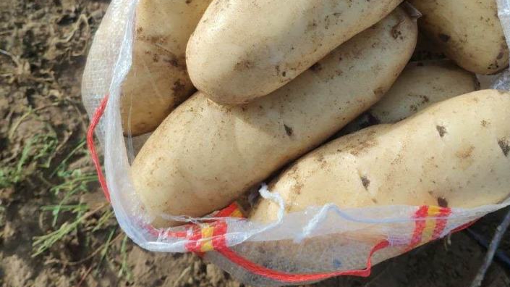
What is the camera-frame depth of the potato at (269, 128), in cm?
42.6
